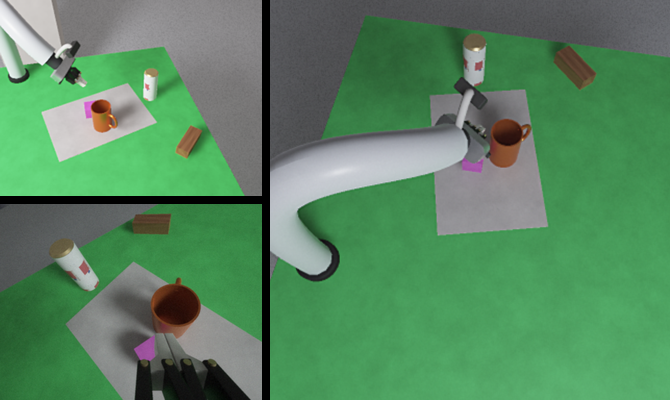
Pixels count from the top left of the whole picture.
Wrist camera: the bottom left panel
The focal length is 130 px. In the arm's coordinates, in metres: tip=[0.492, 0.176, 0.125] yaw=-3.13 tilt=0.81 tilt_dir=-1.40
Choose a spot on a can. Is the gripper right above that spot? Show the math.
Can: at (73, 263)
Where the gripper would land if it went straight down: (160, 352)
Gap right in the picture ≈ -0.159 m
Gap up in the picture ≈ 0.169 m
Picture right, in the arm's axes = (cos(yaw), sin(yaw)) = (cos(-3.13), sin(-3.13)) = (-1.000, -0.012)
Picture up, in the arm's axes = (-sin(yaw), cos(yaw)) = (0.012, -1.000)
Move = gap right × picture right + gap up × picture up = -0.159 × (-1.000, -0.012) + 0.169 × (0.012, -1.000) = (0.161, -0.167) m
Target = tip + move = (0.492, 0.176) + (0.161, -0.167) = (0.653, 0.009) m
Distance to move = √(0.161² + (-0.167)²) = 0.232 m
Lined up (within 0.02 m)? 0.232 ≥ 0.02, so no
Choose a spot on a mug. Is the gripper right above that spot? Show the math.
Mug: at (174, 308)
Where the gripper would land if it went straight down: (160, 352)
Gap right in the picture ≈ 0.041 m
Gap up in the picture ≈ 0.094 m
Picture right, in the arm's axes = (cos(yaw), sin(yaw)) = (cos(-3.13), sin(-3.13)) = (-1.000, -0.012)
Picture up, in the arm's axes = (-sin(yaw), cos(yaw)) = (0.012, -1.000)
Move = gap right × picture right + gap up × picture up = 0.041 × (-1.000, -0.012) + 0.094 × (0.012, -1.000) = (-0.040, -0.094) m
Target = tip + move = (0.492, 0.176) + (-0.040, -0.094) = (0.452, 0.082) m
Distance to move = √((-0.040)² + (-0.094)²) = 0.102 m
Lined up (within 0.02 m)? 0.102 ≥ 0.02, so no
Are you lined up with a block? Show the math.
Block: at (152, 224)
Where the gripper would land if it went straight down: (160, 352)
Gap right in the picture ≈ 0.011 m, after correcting for the viewing angle (in raw pixels, the point is left of the landing spot)
Gap up in the picture ≈ 0.360 m
Picture right, in the arm's axes = (cos(yaw), sin(yaw)) = (cos(-3.13), sin(-3.13)) = (-1.000, -0.012)
Picture up, in the arm's axes = (-sin(yaw), cos(yaw)) = (0.012, -1.000)
Move = gap right × picture right + gap up × picture up = 0.011 × (-1.000, -0.012) + 0.360 × (0.012, -1.000) = (-0.007, -0.360) m
Target = tip + move = (0.492, 0.176) + (-0.007, -0.360) = (0.485, -0.184) m
Distance to move = √((-0.007)² + (-0.360)²) = 0.360 m
Lined up (within 0.02 m)? 0.360 ≥ 0.02, so no
